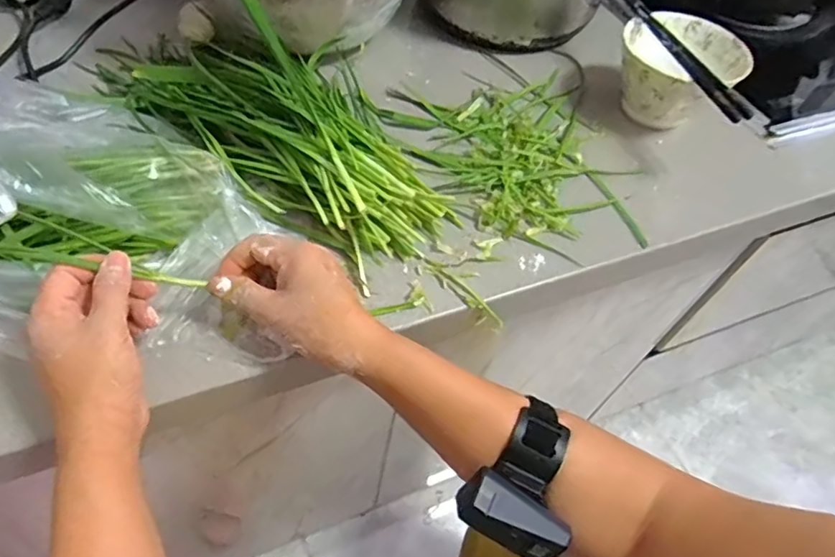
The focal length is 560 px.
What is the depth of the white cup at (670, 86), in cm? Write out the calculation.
Edge pixels: (620, 68), (753, 68)
True size: about 14.1 cm
Size in pixels = 753 - 620 = 133 px
Distance from the camera = focal length * true size / size in pixels = 560 * 14.1 / 133 = 59.4 cm
